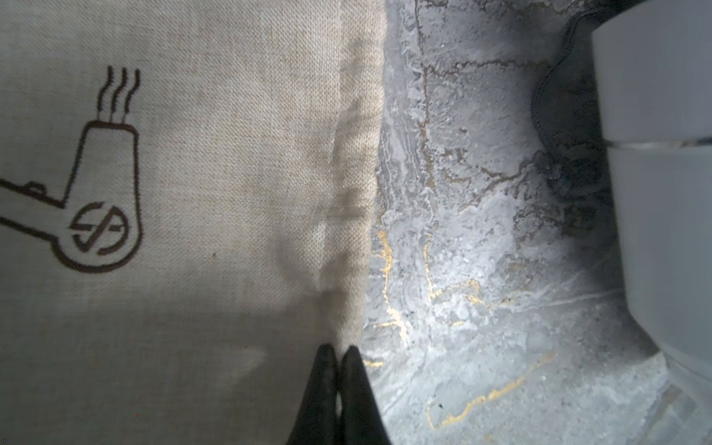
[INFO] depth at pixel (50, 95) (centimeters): 8.7
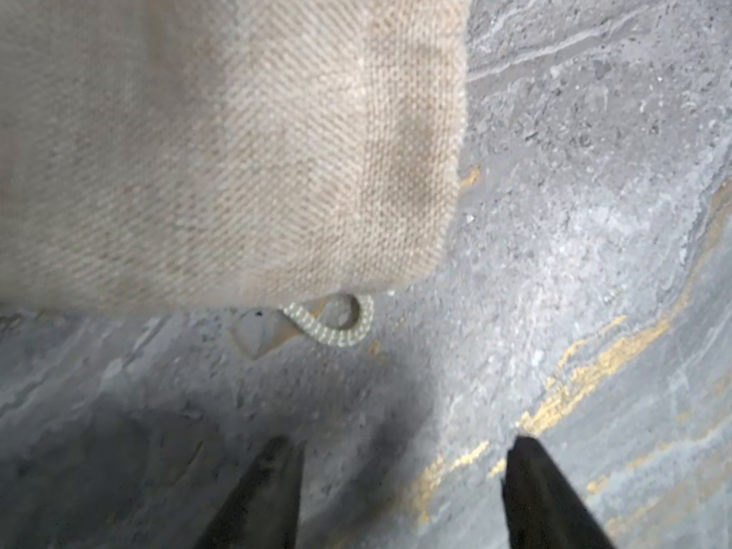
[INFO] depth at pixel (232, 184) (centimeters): 7.6
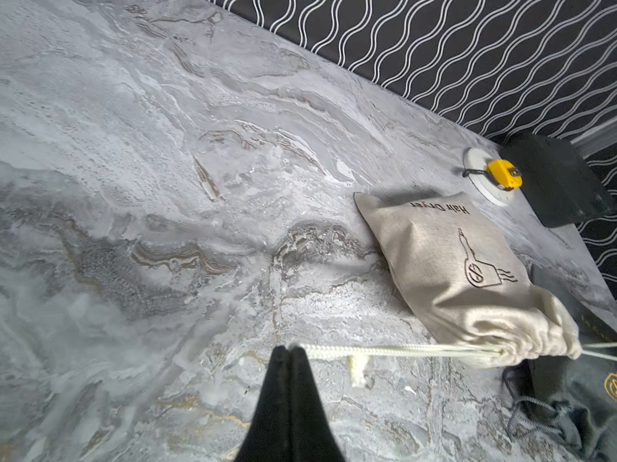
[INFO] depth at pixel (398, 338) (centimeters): 29.1
